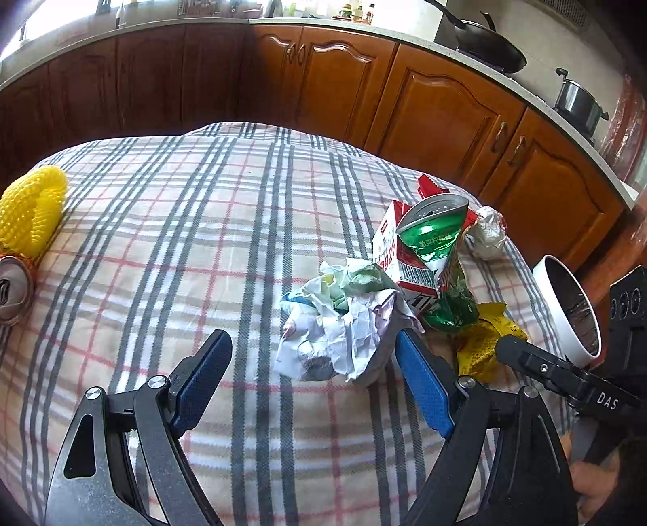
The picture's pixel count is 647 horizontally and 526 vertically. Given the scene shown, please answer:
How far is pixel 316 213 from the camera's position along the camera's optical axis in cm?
23.1

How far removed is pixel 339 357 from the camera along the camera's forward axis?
104 mm

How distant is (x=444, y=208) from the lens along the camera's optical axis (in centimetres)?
12.9

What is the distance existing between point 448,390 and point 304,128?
1.180 meters

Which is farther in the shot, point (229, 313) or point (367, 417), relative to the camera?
point (229, 313)

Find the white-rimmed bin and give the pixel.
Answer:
[566,311]

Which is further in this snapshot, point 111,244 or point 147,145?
point 147,145

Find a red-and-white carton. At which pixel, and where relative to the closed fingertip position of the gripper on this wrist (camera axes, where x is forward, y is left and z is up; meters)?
[398, 251], offset (0.015, -0.053, 0.044)

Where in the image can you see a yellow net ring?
(30, 206)

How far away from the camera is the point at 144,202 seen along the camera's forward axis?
0.646 feet

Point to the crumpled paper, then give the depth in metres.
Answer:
(339, 323), 0.109 metres

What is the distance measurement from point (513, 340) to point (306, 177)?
0.253 m

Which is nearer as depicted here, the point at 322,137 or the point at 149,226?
the point at 149,226

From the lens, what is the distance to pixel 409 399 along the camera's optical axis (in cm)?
13.6

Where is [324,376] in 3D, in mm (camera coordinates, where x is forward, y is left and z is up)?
(110, -6, -52)

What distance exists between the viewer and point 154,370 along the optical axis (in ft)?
0.374

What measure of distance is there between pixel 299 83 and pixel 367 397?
1.186m

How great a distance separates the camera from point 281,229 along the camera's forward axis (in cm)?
20.8

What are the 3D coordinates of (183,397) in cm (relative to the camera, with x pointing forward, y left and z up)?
(6.5, 4.2, -4.2)

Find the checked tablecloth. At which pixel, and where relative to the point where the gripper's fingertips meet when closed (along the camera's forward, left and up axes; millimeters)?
(194, 226), offset (59, 98, 68)

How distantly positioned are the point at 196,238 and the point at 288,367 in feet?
0.421

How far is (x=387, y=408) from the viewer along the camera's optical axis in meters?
0.130

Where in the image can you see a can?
(14, 289)
